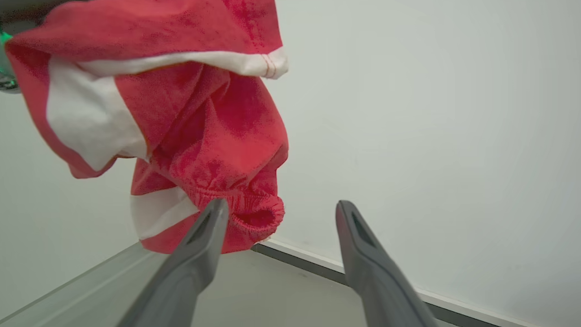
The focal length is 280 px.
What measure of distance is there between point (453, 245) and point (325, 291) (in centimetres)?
34.5

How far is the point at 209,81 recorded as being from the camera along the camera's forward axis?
151 millimetres

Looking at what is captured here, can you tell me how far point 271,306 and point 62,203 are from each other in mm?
558

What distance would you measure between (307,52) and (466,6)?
0.31m

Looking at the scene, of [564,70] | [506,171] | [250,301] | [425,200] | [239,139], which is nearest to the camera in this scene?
[239,139]

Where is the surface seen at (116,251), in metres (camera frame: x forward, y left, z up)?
(0.731, 0.481, -0.241)

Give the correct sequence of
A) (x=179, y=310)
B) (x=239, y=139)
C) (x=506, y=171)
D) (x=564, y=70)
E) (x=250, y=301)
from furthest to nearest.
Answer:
(x=250, y=301) → (x=506, y=171) → (x=564, y=70) → (x=239, y=139) → (x=179, y=310)

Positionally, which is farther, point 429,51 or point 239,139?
point 429,51

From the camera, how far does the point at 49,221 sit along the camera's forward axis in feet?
1.92

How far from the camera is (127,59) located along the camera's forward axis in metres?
0.13

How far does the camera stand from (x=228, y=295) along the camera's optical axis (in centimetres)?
73.9

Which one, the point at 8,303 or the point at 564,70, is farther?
the point at 8,303

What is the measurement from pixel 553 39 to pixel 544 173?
0.22 metres

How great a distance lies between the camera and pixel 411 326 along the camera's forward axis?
0.194 feet

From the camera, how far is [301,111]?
2.291 ft

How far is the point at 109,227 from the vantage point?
0.71 metres

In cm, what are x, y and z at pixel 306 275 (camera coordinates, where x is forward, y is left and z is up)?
(80.0, -4.9, -33.4)

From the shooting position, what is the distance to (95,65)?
127 millimetres

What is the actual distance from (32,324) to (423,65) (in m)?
0.97

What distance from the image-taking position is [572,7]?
0.41 metres

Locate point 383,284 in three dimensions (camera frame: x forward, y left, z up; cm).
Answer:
(7.1, -2.5, -3.2)

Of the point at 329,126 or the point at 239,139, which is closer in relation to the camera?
the point at 239,139

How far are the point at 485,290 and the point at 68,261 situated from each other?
3.198ft
